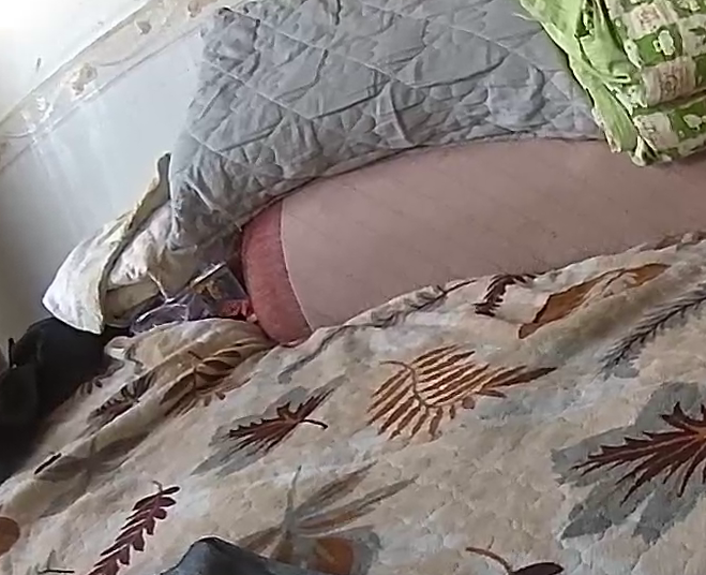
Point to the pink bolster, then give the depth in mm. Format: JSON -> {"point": [546, 215], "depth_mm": 729}
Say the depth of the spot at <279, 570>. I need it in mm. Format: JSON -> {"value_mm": 390}
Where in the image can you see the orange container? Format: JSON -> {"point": null}
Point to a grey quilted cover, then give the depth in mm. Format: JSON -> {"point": [375, 64], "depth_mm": 783}
